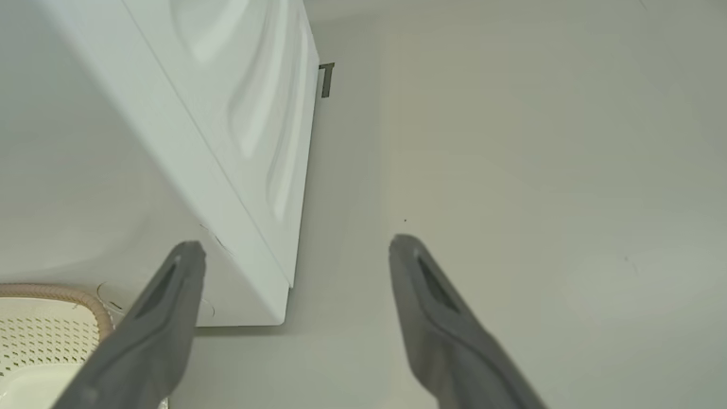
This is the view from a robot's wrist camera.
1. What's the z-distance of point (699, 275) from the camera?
44.1 cm
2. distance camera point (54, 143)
24.6 cm
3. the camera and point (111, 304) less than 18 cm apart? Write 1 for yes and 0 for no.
0
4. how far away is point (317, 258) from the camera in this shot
51.1 cm
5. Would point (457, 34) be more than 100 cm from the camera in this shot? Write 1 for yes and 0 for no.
0
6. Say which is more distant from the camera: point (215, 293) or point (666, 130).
point (666, 130)
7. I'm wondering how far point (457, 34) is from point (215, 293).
50.7 cm
